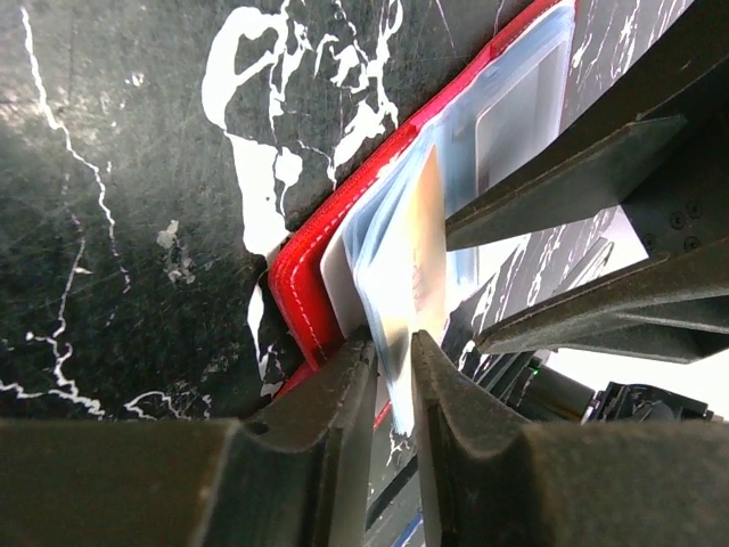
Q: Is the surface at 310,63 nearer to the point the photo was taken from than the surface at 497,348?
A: yes
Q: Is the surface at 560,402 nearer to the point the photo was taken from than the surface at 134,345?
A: no
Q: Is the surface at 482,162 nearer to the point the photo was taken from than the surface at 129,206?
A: no
